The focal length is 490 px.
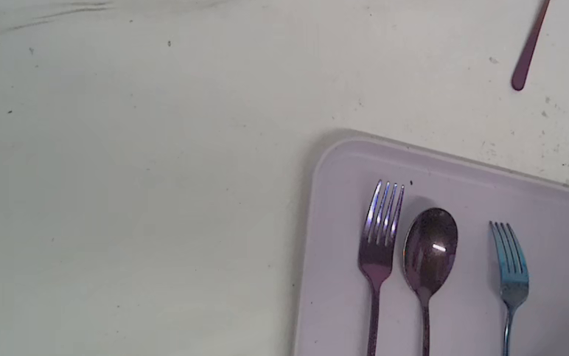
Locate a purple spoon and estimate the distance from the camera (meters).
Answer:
[429, 246], 0.306 meters

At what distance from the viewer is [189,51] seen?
0.315m

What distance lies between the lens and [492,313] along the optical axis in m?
0.333

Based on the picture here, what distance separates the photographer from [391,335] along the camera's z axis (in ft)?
1.012

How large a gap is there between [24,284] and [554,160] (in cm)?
37.3

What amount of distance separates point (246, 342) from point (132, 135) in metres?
0.128

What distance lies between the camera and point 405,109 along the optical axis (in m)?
0.350

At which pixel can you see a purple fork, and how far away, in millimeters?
(379, 231), 317 millimeters

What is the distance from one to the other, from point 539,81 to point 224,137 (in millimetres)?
266

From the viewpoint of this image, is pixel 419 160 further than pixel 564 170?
No

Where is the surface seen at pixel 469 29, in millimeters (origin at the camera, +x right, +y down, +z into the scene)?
(148, -109, 384)

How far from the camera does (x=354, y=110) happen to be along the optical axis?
13.32 inches

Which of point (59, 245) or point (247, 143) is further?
point (247, 143)

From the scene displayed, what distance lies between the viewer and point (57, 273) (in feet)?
0.877

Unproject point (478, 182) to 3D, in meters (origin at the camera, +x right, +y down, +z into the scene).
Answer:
(0.145, 0.003, 0.354)

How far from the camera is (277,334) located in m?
0.290

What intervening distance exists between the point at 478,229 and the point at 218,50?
0.698 feet

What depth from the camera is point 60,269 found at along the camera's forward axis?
268mm

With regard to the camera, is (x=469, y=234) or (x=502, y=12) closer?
(x=469, y=234)
